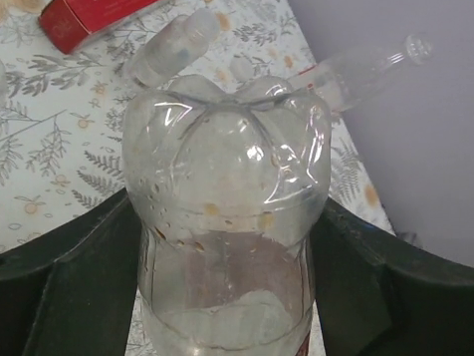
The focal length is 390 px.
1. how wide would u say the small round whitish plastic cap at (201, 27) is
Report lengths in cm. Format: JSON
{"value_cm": 3.0}
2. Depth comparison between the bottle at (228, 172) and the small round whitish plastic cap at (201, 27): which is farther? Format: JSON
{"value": "small round whitish plastic cap"}
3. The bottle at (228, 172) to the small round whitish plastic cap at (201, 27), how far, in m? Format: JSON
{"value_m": 0.248}
